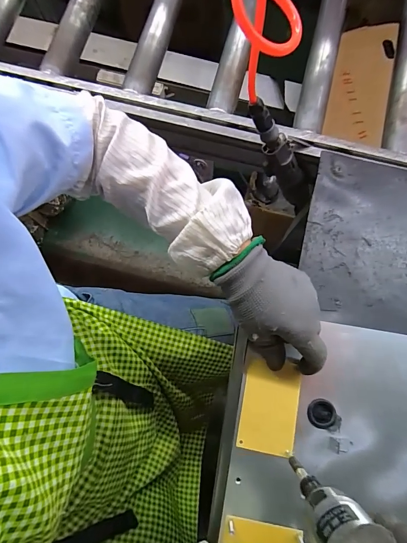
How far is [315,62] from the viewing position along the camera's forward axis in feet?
1.76

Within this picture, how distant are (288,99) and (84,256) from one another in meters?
0.88

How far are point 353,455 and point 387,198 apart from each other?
1.103 ft

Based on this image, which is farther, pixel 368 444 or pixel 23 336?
pixel 368 444

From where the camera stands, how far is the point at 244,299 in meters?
0.30

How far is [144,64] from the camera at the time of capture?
54.8 cm

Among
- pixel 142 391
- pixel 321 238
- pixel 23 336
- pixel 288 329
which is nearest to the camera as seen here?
pixel 23 336

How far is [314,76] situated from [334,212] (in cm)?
25.7

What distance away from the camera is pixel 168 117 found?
51.0 cm

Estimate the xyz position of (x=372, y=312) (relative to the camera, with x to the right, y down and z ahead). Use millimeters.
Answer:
(222, 54, 421)

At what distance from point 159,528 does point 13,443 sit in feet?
1.41

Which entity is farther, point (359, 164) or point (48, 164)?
point (359, 164)

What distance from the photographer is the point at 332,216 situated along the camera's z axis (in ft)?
1.48

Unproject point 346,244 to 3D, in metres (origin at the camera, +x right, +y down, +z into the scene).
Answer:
(0.198, -0.038, 0.444)

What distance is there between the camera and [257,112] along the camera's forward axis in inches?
15.62

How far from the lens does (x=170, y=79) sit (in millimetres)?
796

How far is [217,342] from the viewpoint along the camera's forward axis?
0.58 m

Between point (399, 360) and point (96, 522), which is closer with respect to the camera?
point (399, 360)

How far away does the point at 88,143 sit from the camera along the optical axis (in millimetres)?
287

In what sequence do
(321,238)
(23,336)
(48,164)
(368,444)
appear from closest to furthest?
(23,336)
(48,164)
(368,444)
(321,238)

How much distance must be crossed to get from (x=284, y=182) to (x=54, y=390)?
0.42m

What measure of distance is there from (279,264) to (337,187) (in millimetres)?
213

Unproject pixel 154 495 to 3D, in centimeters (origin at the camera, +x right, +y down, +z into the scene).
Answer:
(-8.6, 38.8, 55.7)
